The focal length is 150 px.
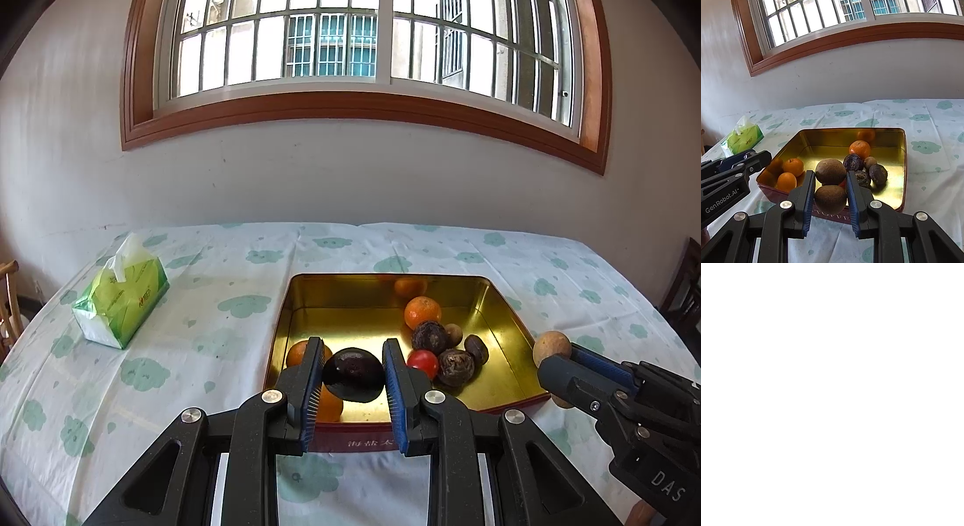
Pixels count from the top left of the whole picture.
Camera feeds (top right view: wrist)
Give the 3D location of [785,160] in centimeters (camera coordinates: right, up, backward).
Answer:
(-10.1, -6.1, -31.3)

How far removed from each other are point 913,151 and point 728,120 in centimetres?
156.1

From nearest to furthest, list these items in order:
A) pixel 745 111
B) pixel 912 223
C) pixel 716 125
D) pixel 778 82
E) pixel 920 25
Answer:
1. pixel 912 223
2. pixel 920 25
3. pixel 778 82
4. pixel 745 111
5. pixel 716 125

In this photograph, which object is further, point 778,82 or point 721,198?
point 778,82

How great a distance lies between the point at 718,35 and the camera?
77.6 cm

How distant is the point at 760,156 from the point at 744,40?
3.092ft

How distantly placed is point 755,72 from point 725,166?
2.836ft

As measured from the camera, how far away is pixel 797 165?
0.286 meters

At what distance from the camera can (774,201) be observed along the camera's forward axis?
0.770 ft

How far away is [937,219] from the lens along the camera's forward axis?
0.147 m

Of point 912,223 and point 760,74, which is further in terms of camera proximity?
point 760,74

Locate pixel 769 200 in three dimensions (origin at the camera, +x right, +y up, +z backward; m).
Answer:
(-0.118, -0.129, -0.251)

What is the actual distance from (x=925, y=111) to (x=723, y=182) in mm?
485

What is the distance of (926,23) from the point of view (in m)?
0.394

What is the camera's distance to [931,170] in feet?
0.733

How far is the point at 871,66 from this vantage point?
59.1 centimetres

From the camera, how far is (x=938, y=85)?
19.96 inches

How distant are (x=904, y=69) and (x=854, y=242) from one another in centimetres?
60.8

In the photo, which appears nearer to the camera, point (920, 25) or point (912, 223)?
point (912, 223)

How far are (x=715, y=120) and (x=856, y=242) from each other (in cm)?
189.4

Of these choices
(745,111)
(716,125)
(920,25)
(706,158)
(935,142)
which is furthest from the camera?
(716,125)

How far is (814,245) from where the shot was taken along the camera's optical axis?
0.541ft

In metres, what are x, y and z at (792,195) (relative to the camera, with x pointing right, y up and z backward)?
(-0.025, -0.040, -0.089)
